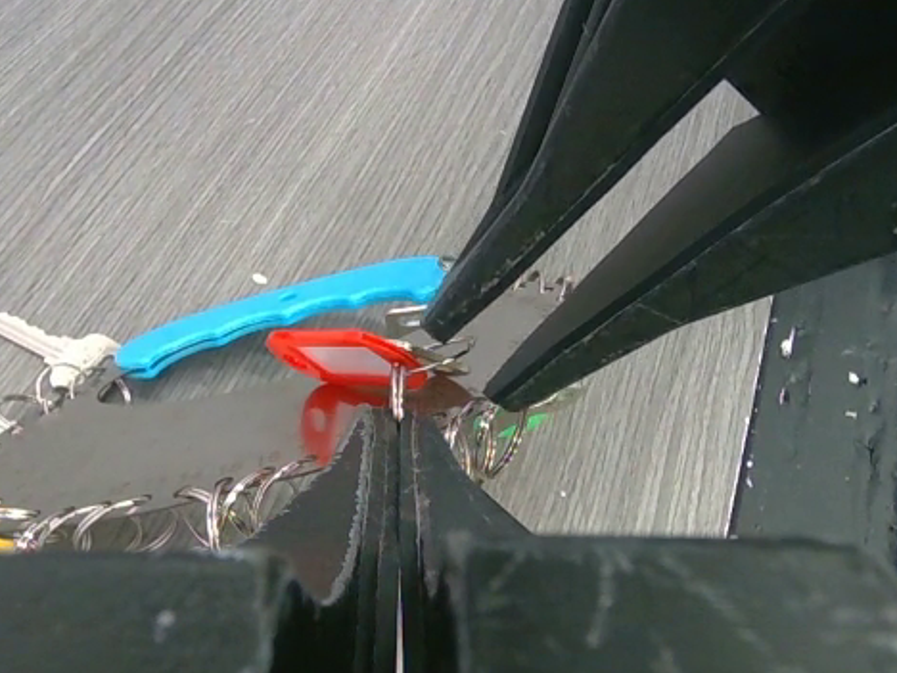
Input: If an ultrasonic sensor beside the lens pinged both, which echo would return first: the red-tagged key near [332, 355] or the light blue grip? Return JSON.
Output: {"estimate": "the red-tagged key"}
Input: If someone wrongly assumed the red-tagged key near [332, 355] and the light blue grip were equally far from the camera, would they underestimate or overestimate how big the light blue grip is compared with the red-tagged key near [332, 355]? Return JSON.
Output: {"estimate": "underestimate"}
